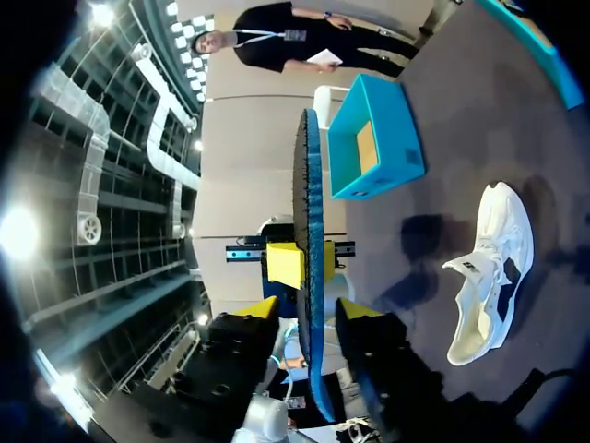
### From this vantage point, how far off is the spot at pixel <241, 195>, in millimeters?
Approximately 1710 mm

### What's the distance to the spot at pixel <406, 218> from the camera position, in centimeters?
Approximately 50.4 cm

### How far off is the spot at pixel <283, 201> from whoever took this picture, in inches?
Approximately 69.3 in

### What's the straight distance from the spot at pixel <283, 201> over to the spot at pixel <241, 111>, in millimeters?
Approximately 1028 mm

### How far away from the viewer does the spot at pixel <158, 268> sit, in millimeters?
Approximately 4433 mm

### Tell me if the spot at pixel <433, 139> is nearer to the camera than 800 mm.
Yes

